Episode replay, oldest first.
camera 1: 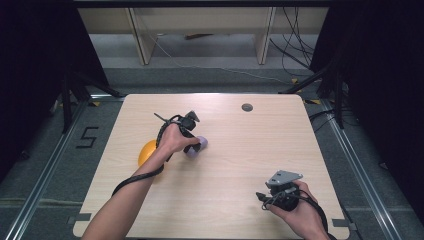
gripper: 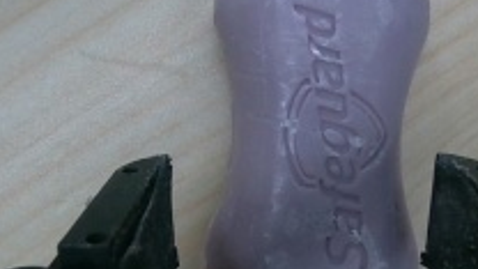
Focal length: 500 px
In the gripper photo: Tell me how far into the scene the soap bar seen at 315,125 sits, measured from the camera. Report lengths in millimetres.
106 mm
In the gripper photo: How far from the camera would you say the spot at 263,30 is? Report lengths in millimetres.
108 mm
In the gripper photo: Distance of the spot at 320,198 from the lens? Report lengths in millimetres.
106 mm
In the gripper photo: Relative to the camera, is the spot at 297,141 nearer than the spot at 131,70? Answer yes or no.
yes
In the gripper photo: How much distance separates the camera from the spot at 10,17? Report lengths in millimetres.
133 mm
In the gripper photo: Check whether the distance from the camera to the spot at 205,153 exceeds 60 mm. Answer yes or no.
yes
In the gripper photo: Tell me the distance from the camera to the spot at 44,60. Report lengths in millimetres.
134 mm
